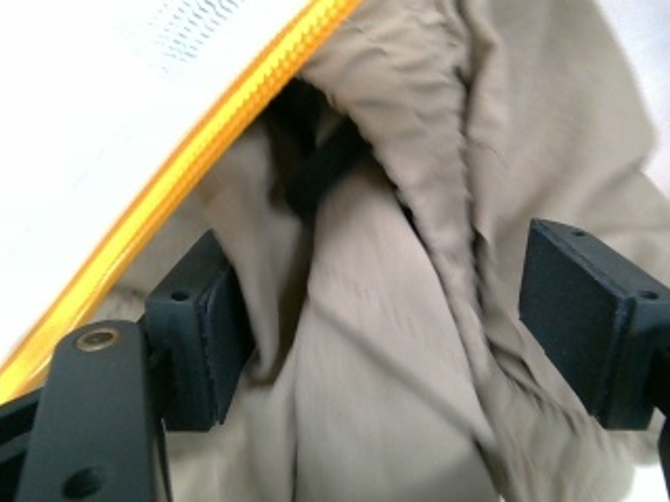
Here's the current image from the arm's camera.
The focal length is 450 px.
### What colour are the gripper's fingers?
Black.

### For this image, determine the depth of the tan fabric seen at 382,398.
9.2 cm.

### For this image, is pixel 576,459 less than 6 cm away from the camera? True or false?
False.

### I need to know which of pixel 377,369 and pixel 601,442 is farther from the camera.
Pixel 601,442.

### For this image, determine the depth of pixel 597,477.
13.8 cm.

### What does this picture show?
A gripper's two fingers are over a crumpled piece of cloth, with a bright-edged white item at the upper left.

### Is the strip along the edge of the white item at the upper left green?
No, it's yellow-orange.

